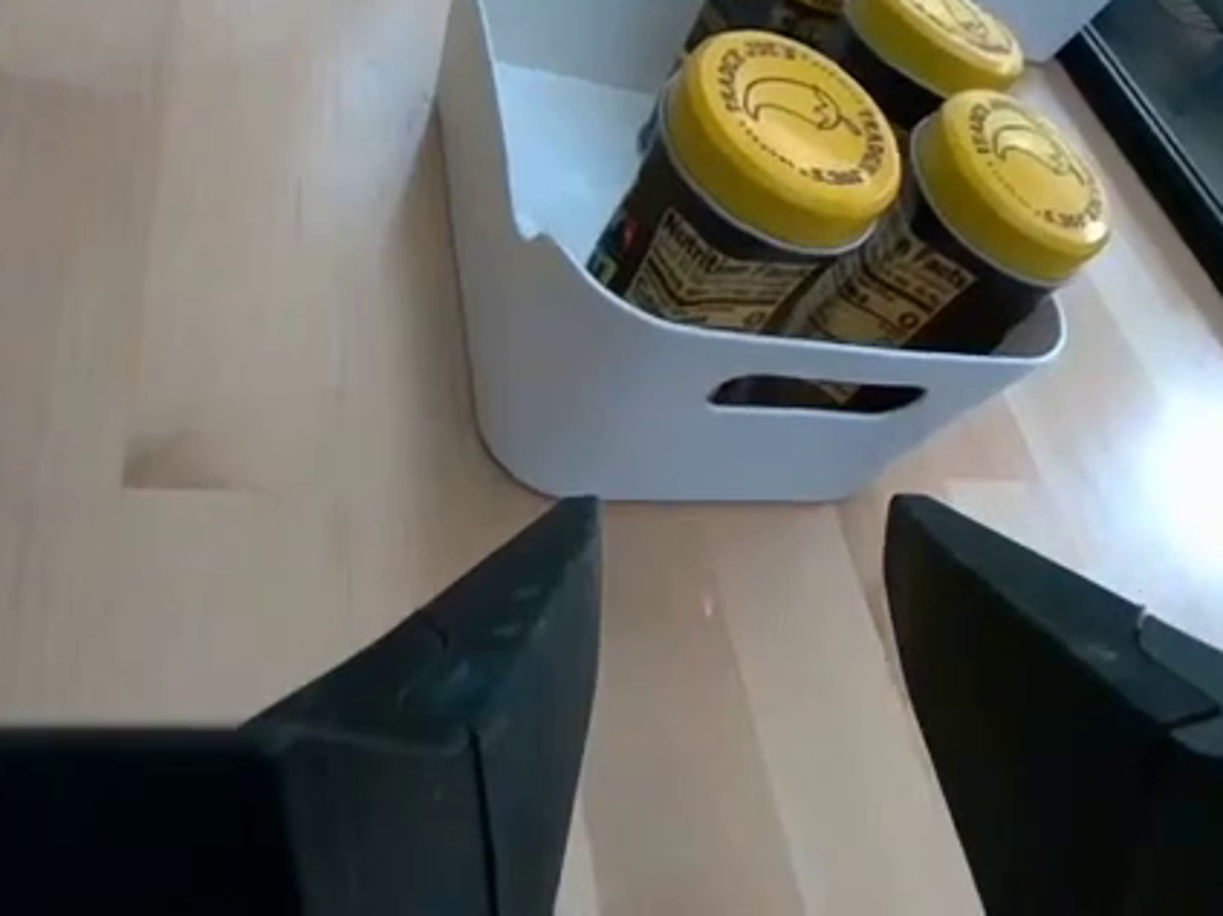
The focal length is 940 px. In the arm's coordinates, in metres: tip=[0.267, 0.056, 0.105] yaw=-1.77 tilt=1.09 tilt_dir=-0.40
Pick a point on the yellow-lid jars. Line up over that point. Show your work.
Yellow-lid jars: pixel (842, 119)
Where the gripper would land: (513, 823)
Offset right in the picture ~ 0.030 m
Offset up in the picture ~ 0.106 m
Picture right, in the arm's axes = (cos(yaw), sin(yaw)) = (cos(-1.77), sin(-1.77)) = (-0.198, -0.980)
Picture up, in the arm's axes = (-sin(yaw), cos(yaw)) = (0.980, -0.198)
Move = offset right * picture right + offset up * picture up = 0.030 * (-0.198, -0.980) + 0.106 * (0.980, -0.198) = (0.098, -0.050) m
Goal = tip + move = (0.267, 0.056) + (0.098, -0.050) = (0.365, 0.006) m
Distance to move = sqrt(0.098**2 + (-0.050)**2) = 0.110 m
Lined up before moving (within 0.02 m)? 0.110 >= 0.02, so no
